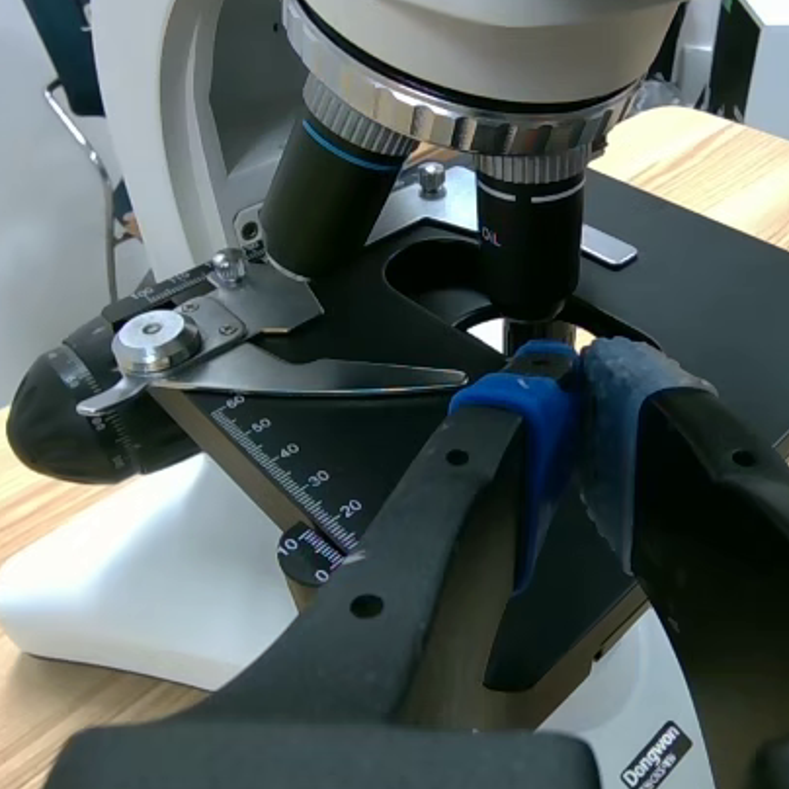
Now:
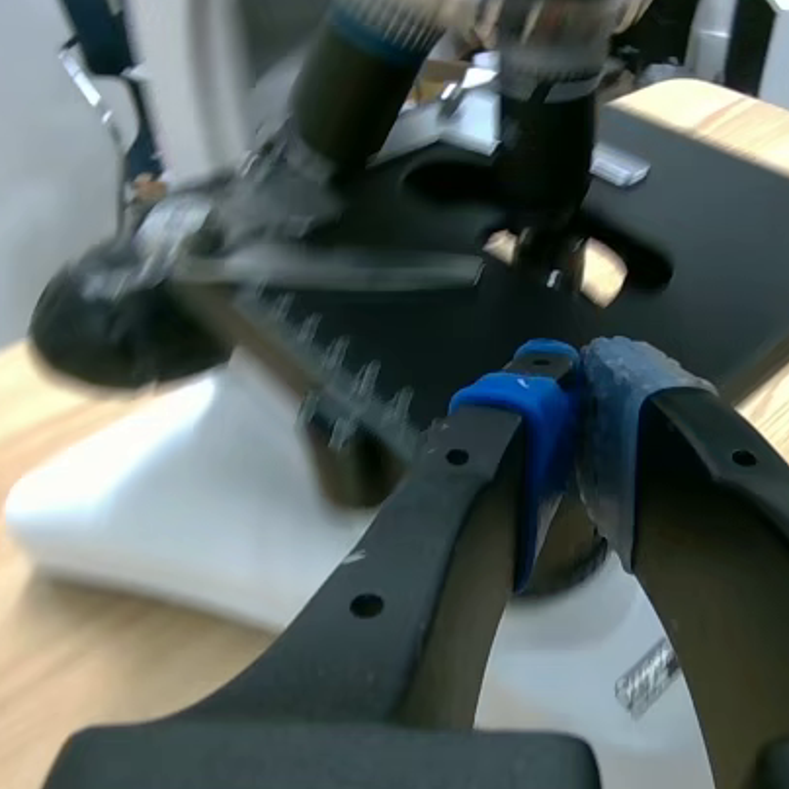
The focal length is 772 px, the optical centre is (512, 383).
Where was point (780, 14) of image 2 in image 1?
[764, 29]
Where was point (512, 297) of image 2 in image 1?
hidden
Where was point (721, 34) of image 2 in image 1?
[706, 48]
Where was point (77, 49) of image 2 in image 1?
[60, 91]
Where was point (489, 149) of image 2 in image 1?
[475, 228]
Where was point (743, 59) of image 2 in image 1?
[728, 74]
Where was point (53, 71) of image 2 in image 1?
[39, 112]
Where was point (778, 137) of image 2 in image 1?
[766, 165]
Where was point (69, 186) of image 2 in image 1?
[59, 225]
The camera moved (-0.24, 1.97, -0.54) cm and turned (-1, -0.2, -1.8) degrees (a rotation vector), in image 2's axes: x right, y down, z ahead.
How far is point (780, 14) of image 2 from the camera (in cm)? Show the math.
Same point in image 1: (764, 29)
Lens distortion: small
Corrected for the turn = (764, 29) rotated by (1, 0.2, 1.8) degrees = (780, 20)
Parallax in y = 20 − 14 = 6 px, too small to triangulate
Depth ≈ 163.0 cm
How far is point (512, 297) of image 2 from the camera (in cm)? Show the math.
Same point in image 1: hidden, so can't triangulate
Depth ≈ 16.3 cm
